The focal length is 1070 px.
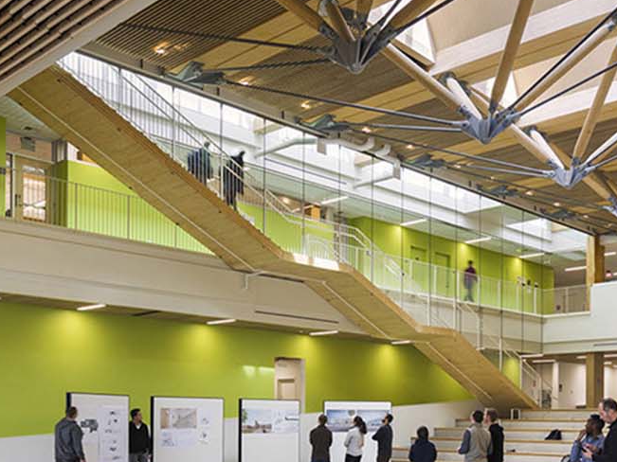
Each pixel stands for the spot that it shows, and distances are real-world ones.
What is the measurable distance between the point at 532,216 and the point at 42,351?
1608 centimetres

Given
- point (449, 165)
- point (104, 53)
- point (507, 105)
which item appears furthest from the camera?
point (449, 165)

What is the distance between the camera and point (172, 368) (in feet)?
79.1

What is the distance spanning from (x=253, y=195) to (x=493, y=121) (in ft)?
19.5

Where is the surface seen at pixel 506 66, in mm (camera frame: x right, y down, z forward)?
(2958, -2458, 15693)

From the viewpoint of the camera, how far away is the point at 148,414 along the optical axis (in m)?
23.5

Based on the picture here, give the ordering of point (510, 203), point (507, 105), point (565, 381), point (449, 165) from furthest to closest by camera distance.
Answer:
point (565, 381) > point (510, 203) > point (449, 165) > point (507, 105)

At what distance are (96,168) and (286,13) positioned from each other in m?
9.98

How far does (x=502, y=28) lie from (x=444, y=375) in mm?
16473

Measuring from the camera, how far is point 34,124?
23.4 m

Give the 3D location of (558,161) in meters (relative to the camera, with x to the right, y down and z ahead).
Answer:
(5.17, -1.44, 21.68)

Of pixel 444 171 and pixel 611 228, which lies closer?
pixel 444 171

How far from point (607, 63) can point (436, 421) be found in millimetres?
14697

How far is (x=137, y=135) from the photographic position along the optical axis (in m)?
18.0

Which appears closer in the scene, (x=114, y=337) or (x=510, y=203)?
(x=114, y=337)

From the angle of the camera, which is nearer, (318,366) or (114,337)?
(114,337)

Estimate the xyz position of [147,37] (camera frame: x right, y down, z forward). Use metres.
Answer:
(-2.41, -2.93, 16.31)

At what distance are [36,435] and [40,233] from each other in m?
4.01

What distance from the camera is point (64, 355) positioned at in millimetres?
22141

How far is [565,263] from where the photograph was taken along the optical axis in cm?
3865

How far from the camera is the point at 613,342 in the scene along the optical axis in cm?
3129

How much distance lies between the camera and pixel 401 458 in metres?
27.9

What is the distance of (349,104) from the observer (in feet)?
57.9
